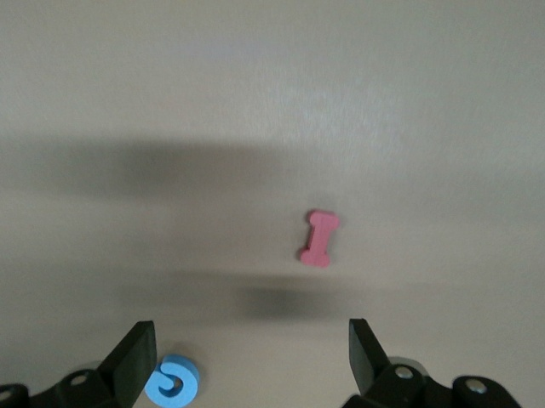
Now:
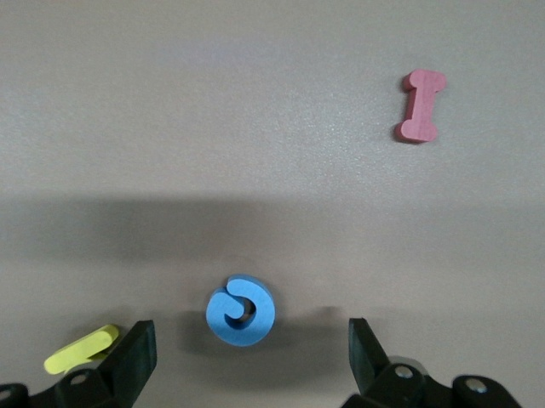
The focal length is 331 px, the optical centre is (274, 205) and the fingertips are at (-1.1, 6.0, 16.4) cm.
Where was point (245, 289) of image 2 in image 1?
[175, 369]
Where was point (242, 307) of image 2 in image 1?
[172, 382]
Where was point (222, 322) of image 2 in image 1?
[157, 392]
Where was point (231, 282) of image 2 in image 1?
[164, 364]
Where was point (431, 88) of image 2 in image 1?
[326, 228]
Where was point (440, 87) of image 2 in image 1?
[334, 227]
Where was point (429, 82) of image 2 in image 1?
[325, 222]
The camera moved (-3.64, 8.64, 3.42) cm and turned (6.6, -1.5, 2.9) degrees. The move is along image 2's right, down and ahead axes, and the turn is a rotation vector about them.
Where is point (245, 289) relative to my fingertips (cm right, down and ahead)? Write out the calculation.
Same point in image 1: (175, 369)
Lens distortion: small
Without the rotation = (175, 369) rotated by (-6.6, 1.5, -2.9) degrees = (188, 423)
Shift in y = 423 - 289 = 134 px
Pixels from centre = 423 - 205 = 218 px
Depth = (focal length * move down - pixels from centre * move ahead) / shift = (331 * 8.64 - 218 * 3.42) / 134 = (2859.84 - 745.56) / 134 = 2114.28 / 134 = 15.8 cm
Right of the camera = (x - centre x) * depth / focal length = (245 - 274) * 15.8 / 331 = -1.4 cm
Down from the camera = (y - centre y) * depth / focal length = (289 - 205) * 15.8 / 331 = 4.0 cm
From the fingertips = (right, down, depth) - fingertips = (-1.4, 4.0, 15.8) - (-1.1, 6.0, 16.4) = (-0.3, -2.0, -0.6) cm
Would closing now pinch that exact spot? no
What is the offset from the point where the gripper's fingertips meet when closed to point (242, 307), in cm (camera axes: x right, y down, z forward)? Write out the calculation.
Same point in image 1: (172, 382)
Lens distortion: small
Without the rotation = (172, 382) rotated by (-6.6, 1.5, -2.9) degrees = (185, 438)
Shift in y = 438 - 307 = 131 px
Pixels from centre = 438 - 205 = 233 px
Depth = (focal length * move down - pixels from centre * move ahead) / shift = (331 * 8.64 - 233 * 3.42) / 131 = (2859.84 - 796.86) / 131 = 2062.98 / 131 = 15.7 cm
Right of the camera = (x - centre x) * depth / focal length = (242 - 274) * 15.7 / 331 = -1.5 cm
Down from the camera = (y - centre y) * depth / focal length = (307 - 205) * 15.7 / 331 = 4.8 cm
From the fingertips = (right, down, depth) - fingertips = (-1.5, 4.8, 15.7) - (-1.1, 6.0, 16.4) = (-0.4, -1.2, -0.7) cm
Would closing now pinch that exact spot? maybe
